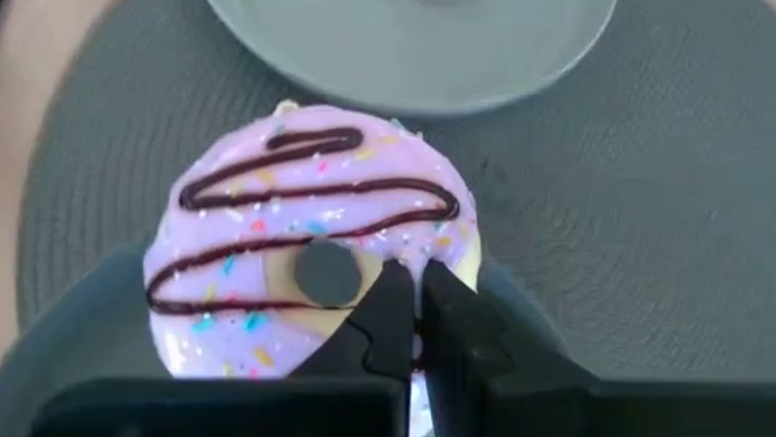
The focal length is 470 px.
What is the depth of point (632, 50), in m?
0.22
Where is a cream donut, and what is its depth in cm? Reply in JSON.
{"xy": [321, 174], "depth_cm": 11.3}
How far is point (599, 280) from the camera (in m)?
0.18
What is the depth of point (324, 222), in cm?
11.0
